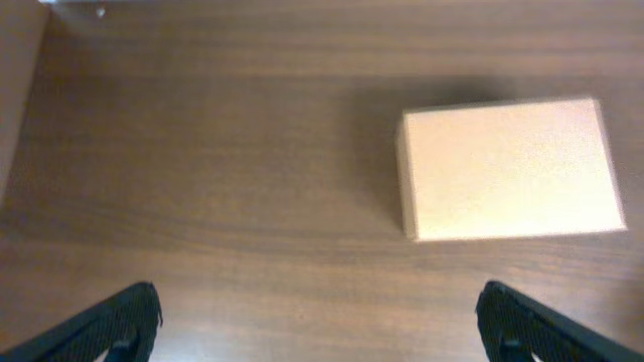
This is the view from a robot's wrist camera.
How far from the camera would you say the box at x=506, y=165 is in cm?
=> It's about 32.7 centimeters away.
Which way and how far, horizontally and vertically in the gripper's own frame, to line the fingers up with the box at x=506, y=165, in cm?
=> You'd move 18.4 centimeters to the right and 5.7 centimeters down.
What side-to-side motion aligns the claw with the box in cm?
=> Close to 18.4 centimeters to the right.
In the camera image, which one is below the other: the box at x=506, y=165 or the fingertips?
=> In the camera image, the fingertips are below the box at x=506, y=165.
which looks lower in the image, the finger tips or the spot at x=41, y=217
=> The finger tips are lower in the image.
